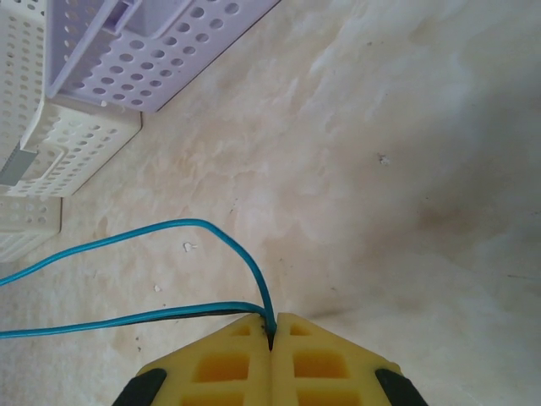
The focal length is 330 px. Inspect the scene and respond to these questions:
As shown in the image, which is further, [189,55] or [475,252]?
[189,55]

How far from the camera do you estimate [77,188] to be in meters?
0.400

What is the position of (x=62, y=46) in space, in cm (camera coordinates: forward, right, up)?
(25.7, -16.3, 12.5)

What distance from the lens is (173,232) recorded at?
25.7 cm

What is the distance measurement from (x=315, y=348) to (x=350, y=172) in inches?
4.12

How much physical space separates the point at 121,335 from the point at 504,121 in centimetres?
31.6

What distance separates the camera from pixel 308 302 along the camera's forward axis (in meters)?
0.168

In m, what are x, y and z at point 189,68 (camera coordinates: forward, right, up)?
(0.246, -0.060, 0.103)

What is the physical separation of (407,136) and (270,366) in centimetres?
11.6

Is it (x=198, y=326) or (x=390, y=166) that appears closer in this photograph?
(x=390, y=166)

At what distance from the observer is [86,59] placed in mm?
211

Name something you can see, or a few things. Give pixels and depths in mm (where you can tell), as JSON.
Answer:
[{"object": "lilac basket", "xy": [152, 51], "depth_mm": 221}, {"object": "table", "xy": [406, 169], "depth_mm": 143}, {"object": "blue cable", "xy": [194, 222]}]

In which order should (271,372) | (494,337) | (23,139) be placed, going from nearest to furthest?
(271,372), (494,337), (23,139)

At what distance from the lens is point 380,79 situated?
15.5 cm

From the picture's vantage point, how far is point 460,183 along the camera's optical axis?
0.128 m

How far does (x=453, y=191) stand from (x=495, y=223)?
19 millimetres

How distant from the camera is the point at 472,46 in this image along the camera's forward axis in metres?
0.131

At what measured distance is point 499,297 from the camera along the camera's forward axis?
116mm
